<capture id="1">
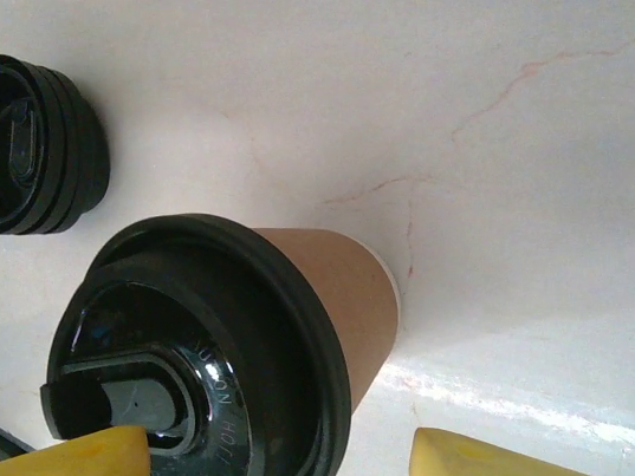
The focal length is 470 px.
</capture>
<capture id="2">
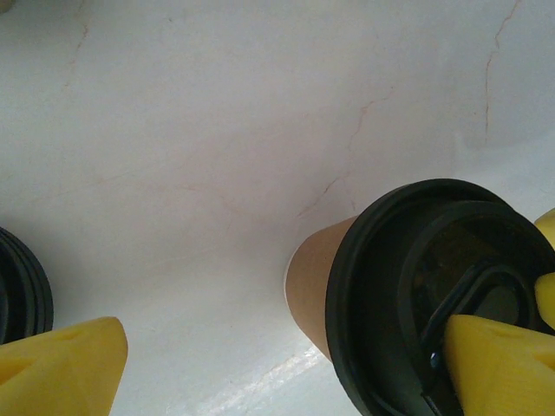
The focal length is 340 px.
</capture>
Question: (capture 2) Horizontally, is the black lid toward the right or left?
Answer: right

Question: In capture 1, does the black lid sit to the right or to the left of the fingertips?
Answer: left

